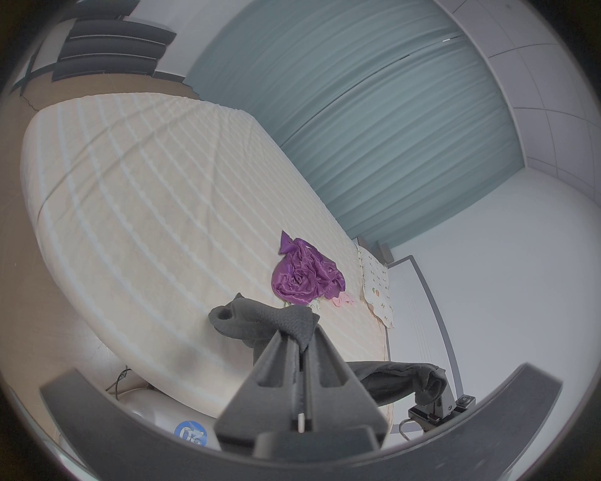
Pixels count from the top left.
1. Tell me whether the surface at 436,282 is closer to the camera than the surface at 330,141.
yep
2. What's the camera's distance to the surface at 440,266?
Measured from the camera, the surface at 440,266 is 1.18 m away.
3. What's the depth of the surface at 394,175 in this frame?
Relative to the camera, the surface at 394,175 sits at a depth of 1.42 m.
